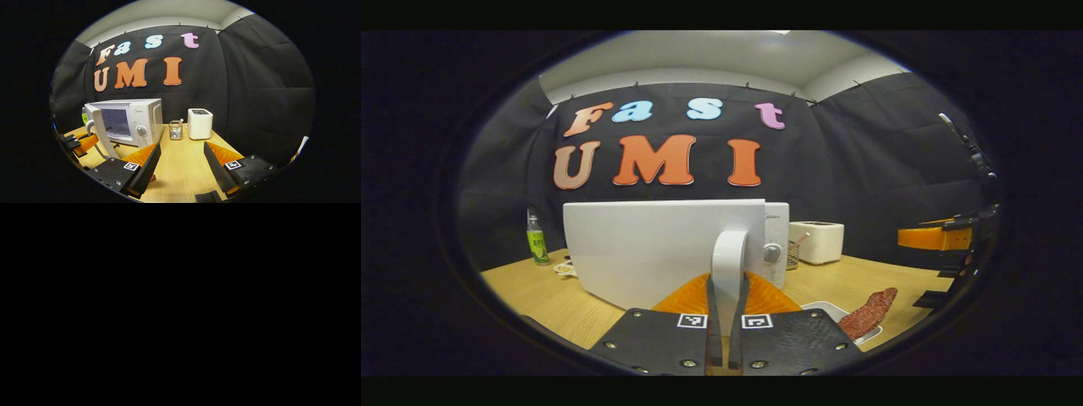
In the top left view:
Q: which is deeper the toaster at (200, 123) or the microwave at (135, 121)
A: toaster
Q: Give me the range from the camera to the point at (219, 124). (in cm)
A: 78.7
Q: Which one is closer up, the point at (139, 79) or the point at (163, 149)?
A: point at (163, 149)
